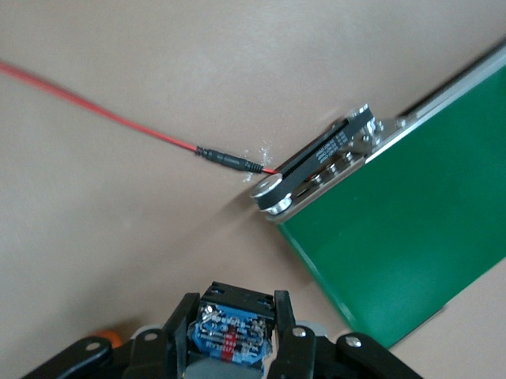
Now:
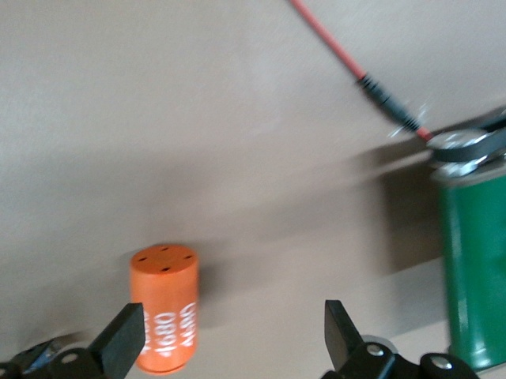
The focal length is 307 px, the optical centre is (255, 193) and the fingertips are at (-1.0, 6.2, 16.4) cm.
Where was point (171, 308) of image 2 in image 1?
out of view
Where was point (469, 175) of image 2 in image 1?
[288, 208]
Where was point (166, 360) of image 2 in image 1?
out of view
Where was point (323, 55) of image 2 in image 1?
[156, 144]
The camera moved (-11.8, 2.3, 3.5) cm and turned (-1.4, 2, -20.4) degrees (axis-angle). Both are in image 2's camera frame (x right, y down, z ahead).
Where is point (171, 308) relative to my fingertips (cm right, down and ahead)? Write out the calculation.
In image 1: out of view, so can't triangulate
Depth by eye ≈ 20.4 cm
Right of the camera = (x - centre x) · depth / focal length = (171 - 255) · 20.4 / 307 = -5.6 cm
Down from the camera = (y - centre y) · depth / focal length = (308 - 193) · 20.4 / 307 = 7.6 cm
From the fingertips = (right, down, depth) - fingertips = (-5.6, 7.6, 20.4) - (-1.0, 6.2, 16.4) = (-4.6, 1.4, 4.0) cm
Would the fingertips close on that exact spot? no
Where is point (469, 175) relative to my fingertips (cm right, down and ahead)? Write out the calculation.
In image 1: (288, 208)
Lens distortion: small
Corrected for the turn = (288, 208) rotated by (1.4, -2, 20.4) degrees = (271, 209)
Shift in x = 271 - 469 = -198 px
Pixels from centre = 271 - 255 = 16 px
Depth = (focal length · move right - pixels from centre · move ahead) / shift = (307 · (-11.8) - 16 · 3.5) / (-198) = (-3622.6 - 56) / (-198) = -3678.6 / (-198) = 18.6 cm
Right of the camera = (x - centre x) · depth / focal length = (469 - 255) · 18.6 / 307 = 13.0 cm
Down from the camera = (y - centre y) · depth / focal length = (175 - 193) · 18.6 / 307 = -1.1 cm
From the fingertips = (right, down, depth) - fingertips = (13.0, -1.1, 18.6) - (-1.0, 6.2, 16.4) = (14.0, -7.3, 2.2) cm
Would the fingertips close on that exact spot? no
